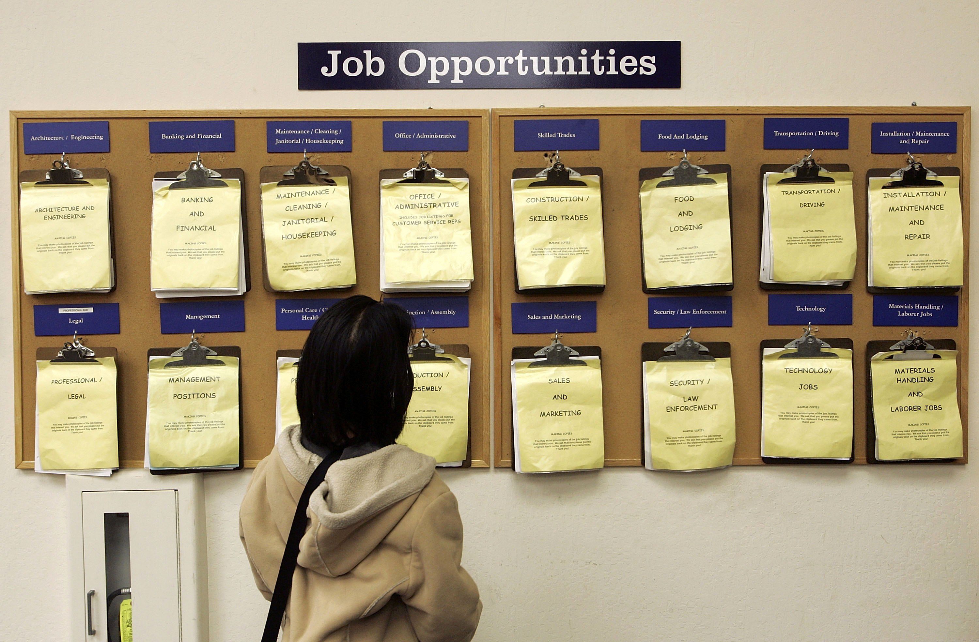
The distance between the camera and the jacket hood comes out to 4 ft.
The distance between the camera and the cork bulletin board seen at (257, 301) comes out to 6 ft.
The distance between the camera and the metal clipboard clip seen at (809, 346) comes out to 6 ft.
